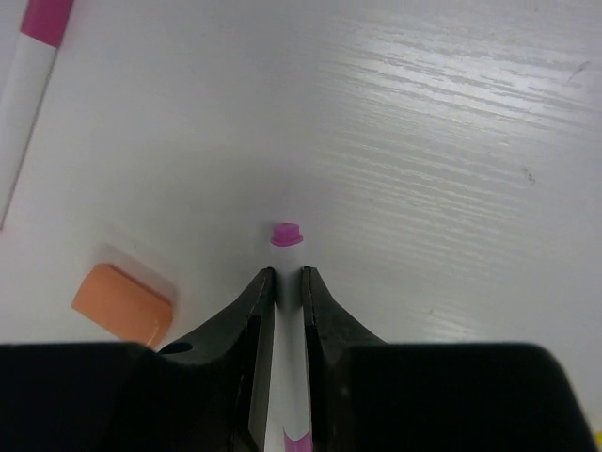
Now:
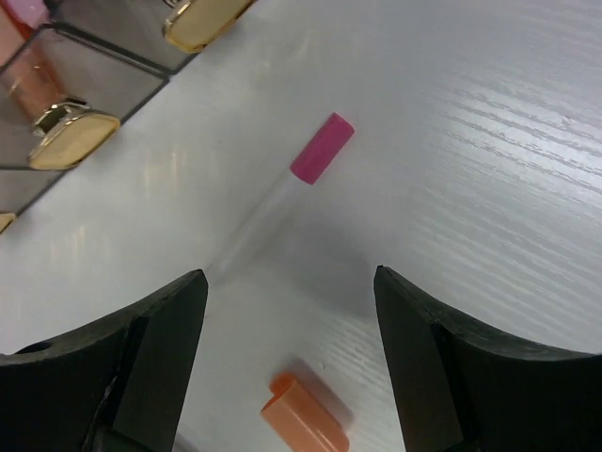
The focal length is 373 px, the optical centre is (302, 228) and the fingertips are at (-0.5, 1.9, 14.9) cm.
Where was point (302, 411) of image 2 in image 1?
[111, 288]
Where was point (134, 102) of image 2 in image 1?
out of view
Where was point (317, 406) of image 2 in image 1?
[132, 283]
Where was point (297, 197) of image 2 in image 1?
[45, 64]
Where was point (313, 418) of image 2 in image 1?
[127, 294]
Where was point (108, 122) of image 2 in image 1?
out of view
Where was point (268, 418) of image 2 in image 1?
[78, 307]
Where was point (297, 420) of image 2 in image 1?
[105, 296]
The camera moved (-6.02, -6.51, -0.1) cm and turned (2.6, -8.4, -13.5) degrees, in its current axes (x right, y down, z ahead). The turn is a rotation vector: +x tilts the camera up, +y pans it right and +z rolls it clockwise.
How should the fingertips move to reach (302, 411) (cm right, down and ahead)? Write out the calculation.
Match in image 1: (111, 288)
Lens distortion: small
With the camera's turn undone = (111, 288) rotated by (-2.6, 8.4, 13.5) degrees = (164, 263)
Parallax in y = 263 − 411 = -148 px
Pixels from centre = 263 − 228 = 35 px
Depth = (focal length × move down − pixels from centre × move ahead) ÷ parallax = (373 × (-6.51) − 35 × (-0.1)) ÷ (-148) = (-2428.23 − (-3.5)) ÷ (-148) = -2424.73 ÷ (-148) = 16.4 cm
Right of the camera = (x − centre x) × depth ÷ focal length = (302 − 302) × 16.4 ÷ 373 = 0.0 cm
Down from the camera = (y − centre y) × depth ÷ focal length = (411 − 228) × 16.4 ÷ 373 = 8.0 cm
From the fingertips = (right, down, depth) − fingertips = (0.0, 8.0, 16.4) − (-0.5, 1.9, 14.9) = (0.5, 6.1, 1.5) cm
Would the fingertips close on that exact spot? no
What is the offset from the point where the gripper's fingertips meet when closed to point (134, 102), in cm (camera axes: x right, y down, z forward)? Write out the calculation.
Match in image 1: out of view, so can't triangulate
Estimated depth ≈ 17.6 cm
Right of the camera ≈ -8.1 cm
Down from the camera ≈ -6.0 cm
From the fingertips = (right, down, depth) − fingertips = (-8.1, -6.0, 17.6) − (-0.5, 1.9, 14.9) = (-7.6, -7.9, 2.7) cm
Would the fingertips close on that exact spot? no
